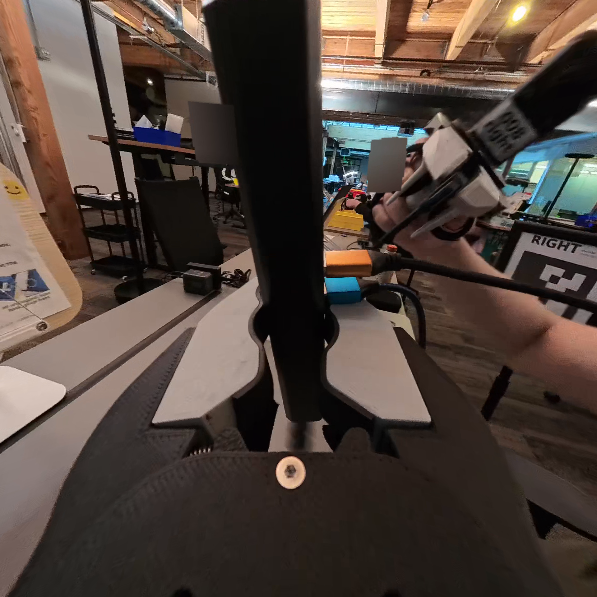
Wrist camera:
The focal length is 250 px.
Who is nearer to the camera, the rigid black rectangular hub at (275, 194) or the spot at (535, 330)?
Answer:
rigid black rectangular hub at (275, 194)
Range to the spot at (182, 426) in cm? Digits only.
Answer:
6.2
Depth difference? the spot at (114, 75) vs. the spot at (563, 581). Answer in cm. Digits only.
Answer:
398.3
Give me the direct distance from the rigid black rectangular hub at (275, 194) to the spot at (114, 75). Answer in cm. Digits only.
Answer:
645.4
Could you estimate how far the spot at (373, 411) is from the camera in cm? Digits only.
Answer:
6.5
